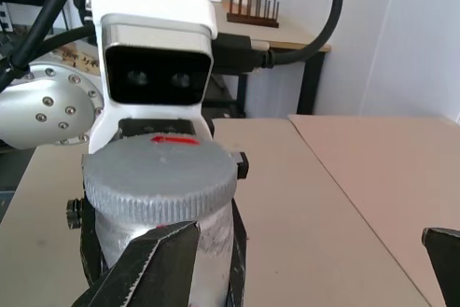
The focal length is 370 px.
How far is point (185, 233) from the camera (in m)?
0.090
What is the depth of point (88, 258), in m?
0.139
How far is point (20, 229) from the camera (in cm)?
36.1
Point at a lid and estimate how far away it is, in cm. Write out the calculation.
Pixel: (153, 179)
Edge pixels: (85, 187), (236, 170)
Apparent span = sqrt((236 - 85)^2 + (187 - 170)^2) = 152 px
Physical span: about 4.8 cm
Depth = focal length * physical span / apparent span = 370 * 4.8 / 152 = 11.7 cm
